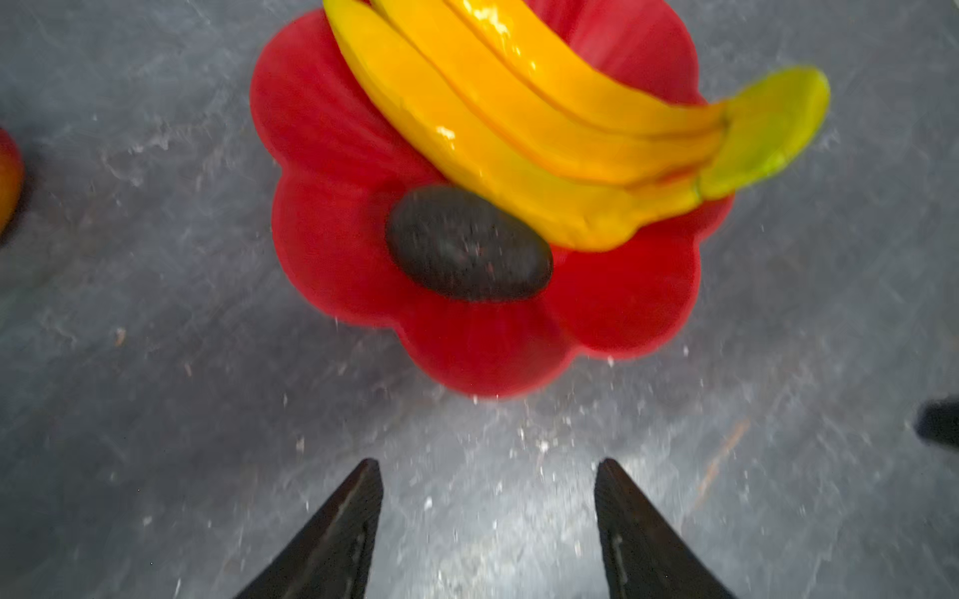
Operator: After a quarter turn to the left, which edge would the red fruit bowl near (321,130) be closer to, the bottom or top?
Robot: bottom
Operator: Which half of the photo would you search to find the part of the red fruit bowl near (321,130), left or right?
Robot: left
